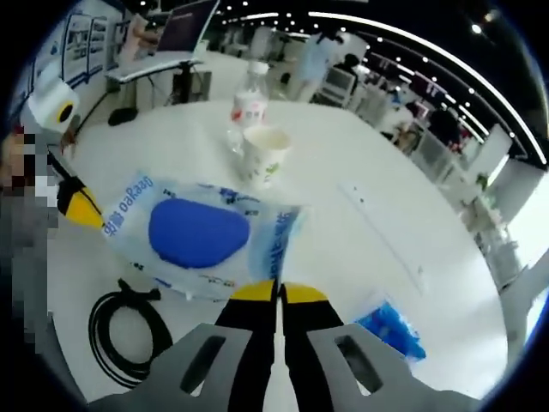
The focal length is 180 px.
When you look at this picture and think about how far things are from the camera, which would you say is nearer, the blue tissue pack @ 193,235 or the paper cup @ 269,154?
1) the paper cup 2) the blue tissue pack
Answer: 2
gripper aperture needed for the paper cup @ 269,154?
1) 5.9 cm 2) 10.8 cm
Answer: 1
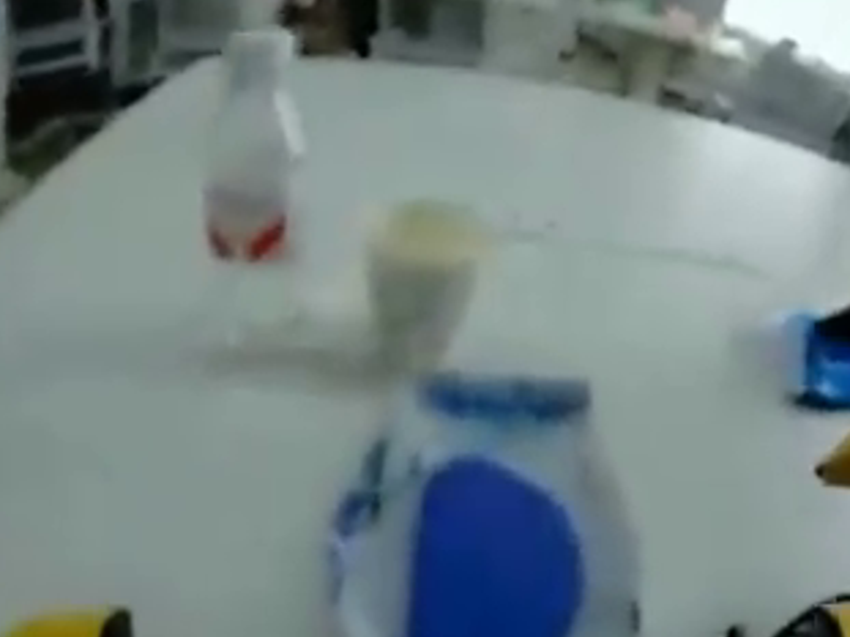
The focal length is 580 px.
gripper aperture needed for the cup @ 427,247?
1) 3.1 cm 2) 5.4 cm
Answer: 2
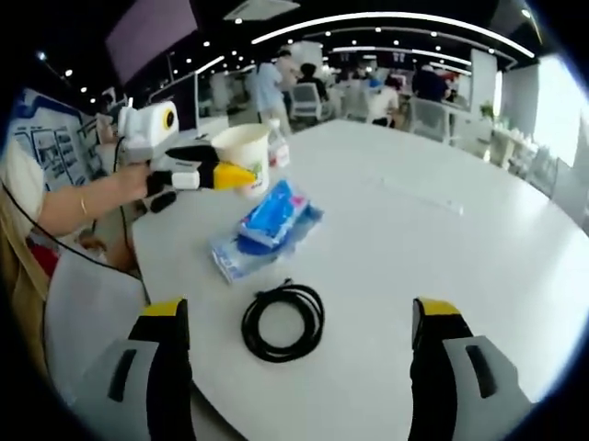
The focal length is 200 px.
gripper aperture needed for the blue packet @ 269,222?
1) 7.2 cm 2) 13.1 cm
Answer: 1
